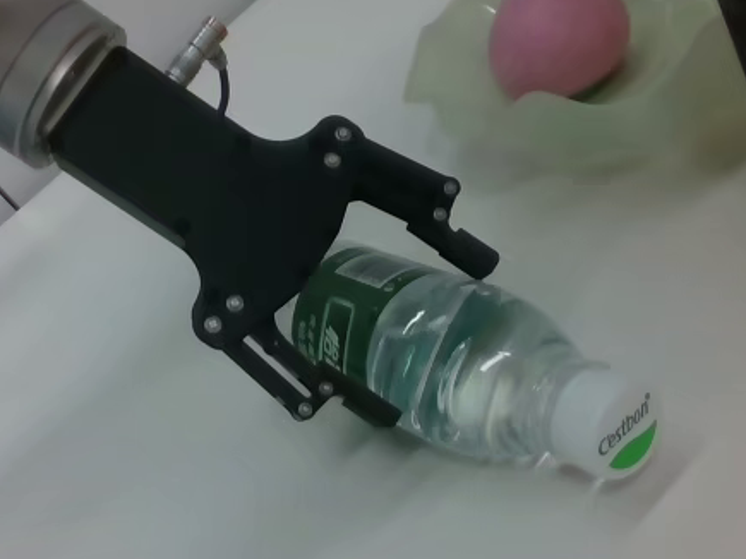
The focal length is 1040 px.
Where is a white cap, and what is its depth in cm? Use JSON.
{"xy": [604, 429], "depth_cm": 30.3}
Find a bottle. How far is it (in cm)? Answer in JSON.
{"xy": [482, 374], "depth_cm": 32.4}
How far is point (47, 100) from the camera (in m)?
0.312
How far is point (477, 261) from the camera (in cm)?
38.7
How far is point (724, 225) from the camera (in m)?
0.396
